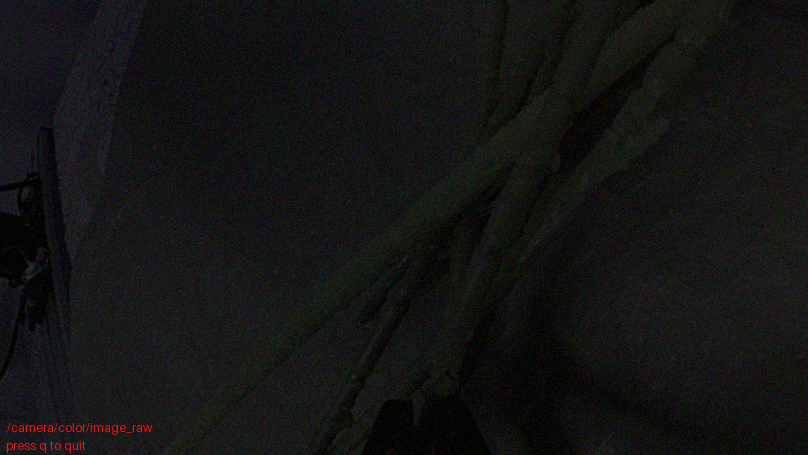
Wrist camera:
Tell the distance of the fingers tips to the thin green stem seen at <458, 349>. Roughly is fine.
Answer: The thin green stem seen at <458, 349> is 0.02 meters away.
